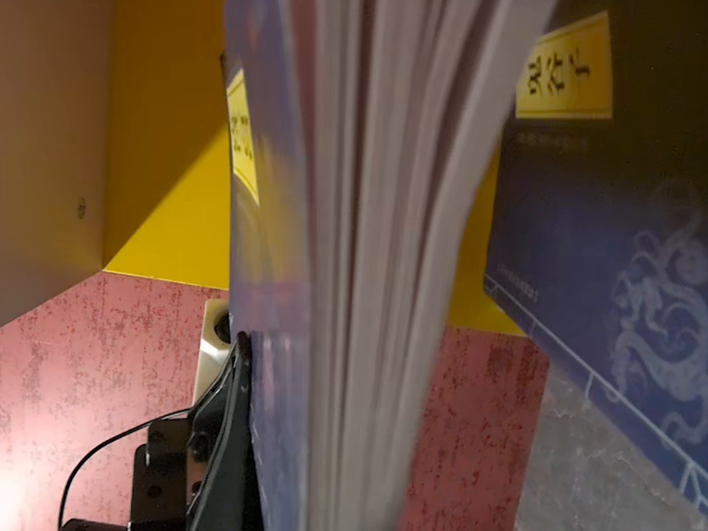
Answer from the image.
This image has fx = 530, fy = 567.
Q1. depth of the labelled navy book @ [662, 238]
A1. 150 mm

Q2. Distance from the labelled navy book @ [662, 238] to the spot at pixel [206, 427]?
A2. 186 mm

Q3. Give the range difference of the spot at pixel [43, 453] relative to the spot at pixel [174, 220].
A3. 349 mm

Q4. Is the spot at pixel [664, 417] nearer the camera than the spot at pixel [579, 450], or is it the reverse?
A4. the spot at pixel [664, 417]

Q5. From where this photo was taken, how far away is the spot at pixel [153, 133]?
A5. 266 mm

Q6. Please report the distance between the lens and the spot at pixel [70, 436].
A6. 622 mm

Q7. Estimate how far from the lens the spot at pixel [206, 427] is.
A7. 231 mm

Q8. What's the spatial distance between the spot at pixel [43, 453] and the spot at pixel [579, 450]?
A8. 607 mm

